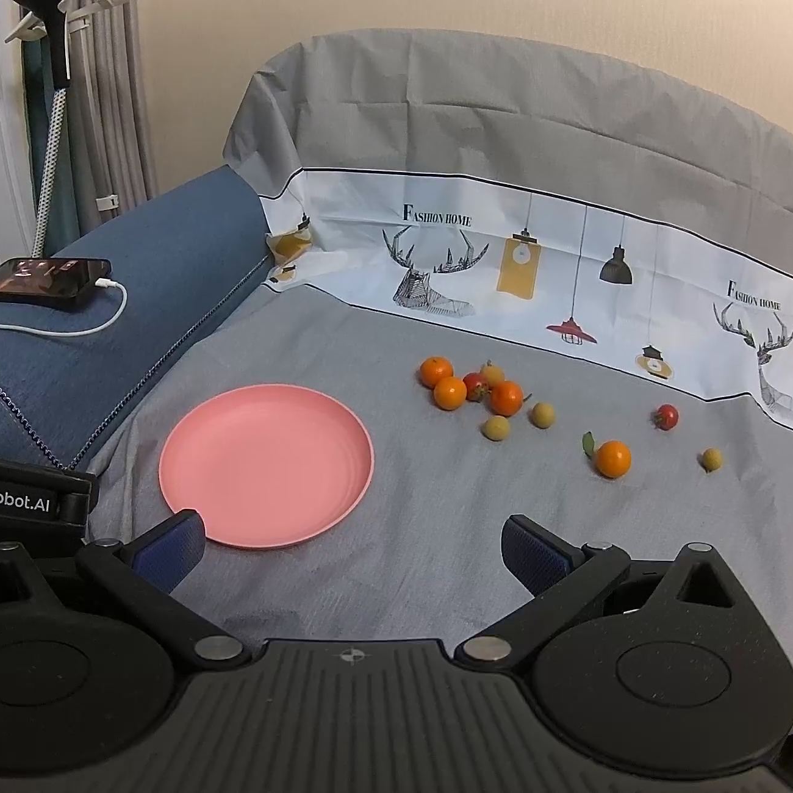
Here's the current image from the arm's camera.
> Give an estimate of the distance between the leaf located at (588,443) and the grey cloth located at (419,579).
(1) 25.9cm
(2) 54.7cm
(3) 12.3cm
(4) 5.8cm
1
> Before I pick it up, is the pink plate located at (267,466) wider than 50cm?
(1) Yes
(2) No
2
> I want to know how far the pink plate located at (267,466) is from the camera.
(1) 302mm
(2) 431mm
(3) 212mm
2
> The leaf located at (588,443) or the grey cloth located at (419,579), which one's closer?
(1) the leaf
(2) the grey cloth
2
